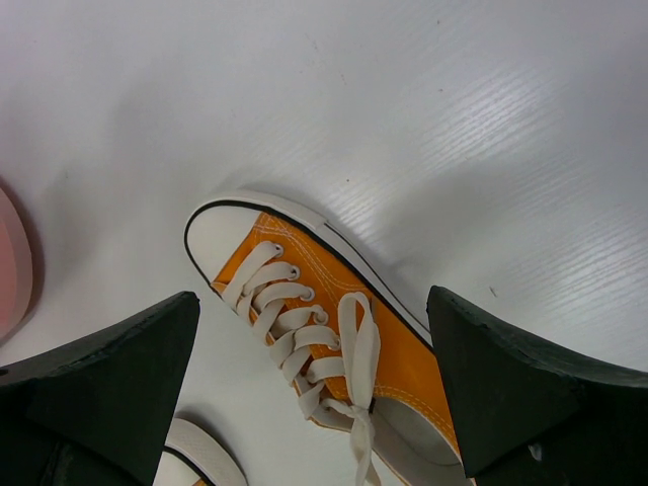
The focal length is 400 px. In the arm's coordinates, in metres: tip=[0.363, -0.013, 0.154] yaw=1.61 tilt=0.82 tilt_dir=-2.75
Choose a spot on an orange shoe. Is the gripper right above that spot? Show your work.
Orange shoe: pixel (354, 353)
Spot straight below the gripper: (385, 252)
Gap right in the picture ≈ -0.004 m
Gap up in the picture ≈ -0.048 m
Picture right, in the arm's axes = (cos(yaw), sin(yaw)) = (cos(1.61), sin(1.61)) = (-0.039, 0.999)
Picture up, in the arm's axes = (-sin(yaw), cos(yaw)) = (-0.999, -0.039)
Move = gap right × picture right + gap up × picture up = -0.004 × (-0.039, 0.999) + (-0.048) × (-0.999, -0.039) = (0.048, -0.002) m
Target = tip + move = (0.363, -0.013) + (0.048, -0.002) = (0.411, -0.015) m
Length of the move = √(0.048² + (-0.002)²) = 0.048 m
Lined up (within 0.02 m)? 0.048 ≥ 0.02, so no
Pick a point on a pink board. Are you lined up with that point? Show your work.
Pink board: pixel (16, 278)
Spot straight below the gripper: (385, 252)
Gap right in the picture ≈ -0.336 m
Gap up in the picture ≈ -0.033 m
Picture right, in the arm's axes = (cos(yaw), sin(yaw)) = (cos(1.61), sin(1.61)) = (-0.039, 0.999)
Picture up, in the arm's axes = (-sin(yaw), cos(yaw)) = (-0.999, -0.039)
Move = gap right × picture right + gap up × picture up = -0.336 × (-0.039, 0.999) + (-0.033) × (-0.999, -0.039) = (0.046, -0.334) m
Target = tip + move = (0.363, -0.013) + (0.046, -0.334) = (0.409, -0.347) m
Length of the move = √(0.046² + (-0.334)²) = 0.337 m
Lined up (within 0.02 m)? 0.337 ≥ 0.02, so no
